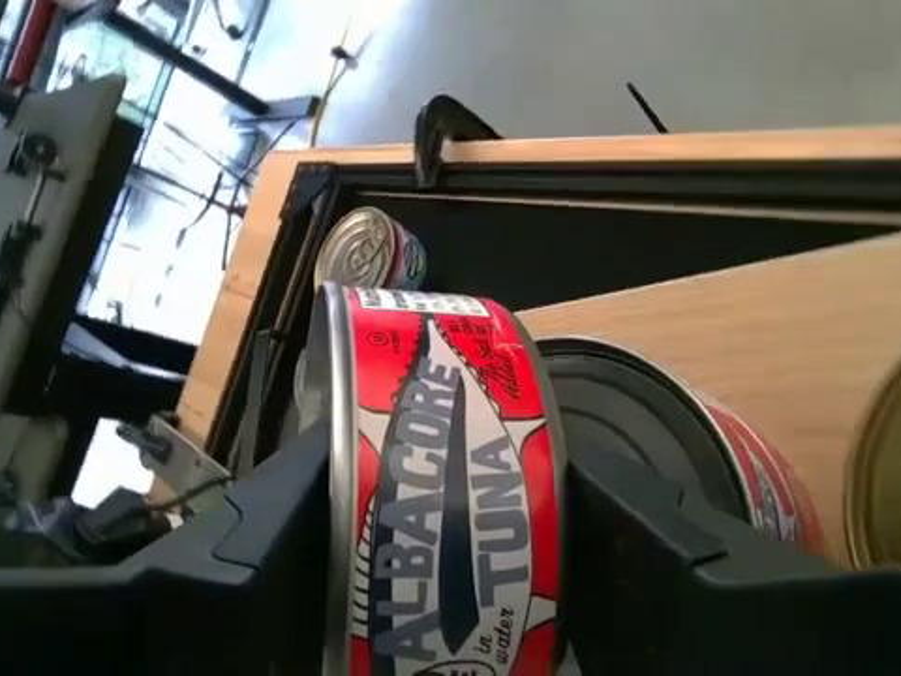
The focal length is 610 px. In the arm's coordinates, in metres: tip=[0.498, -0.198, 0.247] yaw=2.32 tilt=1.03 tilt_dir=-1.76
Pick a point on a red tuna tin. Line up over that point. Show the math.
Red tuna tin: at (434, 468)
Where the gripper would land: (792, 533)
Offset right in the image ≈ 0.016 m (as if seen from straight overhead; perspective puts the point's pixel left of the landing spot)
Offset up in the image ≈ -0.009 m (as if seen from straight overhead; perspective puts the point's pixel above the landing spot)
Image right, in the arm's axes = (cos(yaw), sin(yaw)) = (cos(2.32), sin(2.32)) = (-0.681, 0.732)
Image up, in the arm's axes = (-sin(yaw), cos(yaw)) = (-0.732, -0.681)
Move = offset right * image right + offset up * image up = 0.016 * (-0.681, 0.732) + (-0.009) * (-0.732, -0.681) = (-0.004, 0.018) m
Goal = tip + move = (0.498, -0.198) + (-0.004, 0.018) = (0.494, -0.180) m
Length of the move = sqrt((-0.004)^2 + 0.018^2) = 0.018 m
Lined up before the move (within 0.02 m)? 0.018 < 0.02, so yes
